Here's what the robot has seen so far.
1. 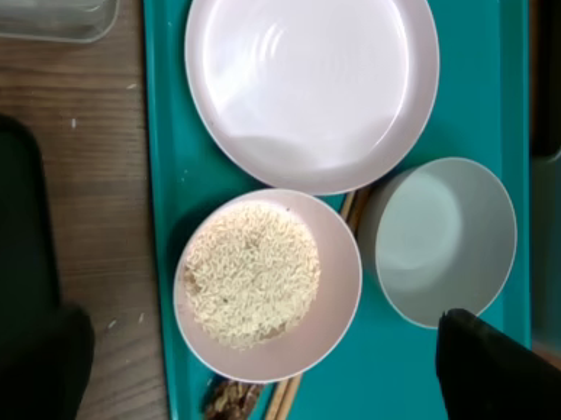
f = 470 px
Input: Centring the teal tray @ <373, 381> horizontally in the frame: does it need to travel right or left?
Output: left
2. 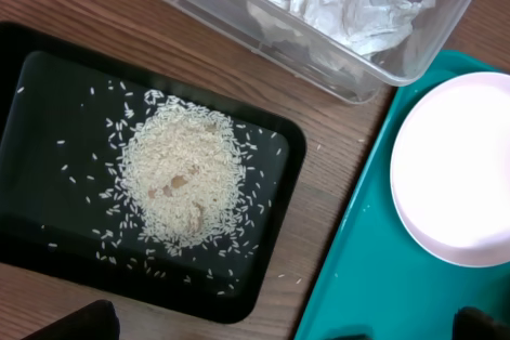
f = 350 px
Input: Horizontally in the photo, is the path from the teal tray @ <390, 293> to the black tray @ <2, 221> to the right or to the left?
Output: left
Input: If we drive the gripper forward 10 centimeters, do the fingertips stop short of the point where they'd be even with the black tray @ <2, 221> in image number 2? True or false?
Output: true
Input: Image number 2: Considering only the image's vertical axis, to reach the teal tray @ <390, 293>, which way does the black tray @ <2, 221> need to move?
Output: down
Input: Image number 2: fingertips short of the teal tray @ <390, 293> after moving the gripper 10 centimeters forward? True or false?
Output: true
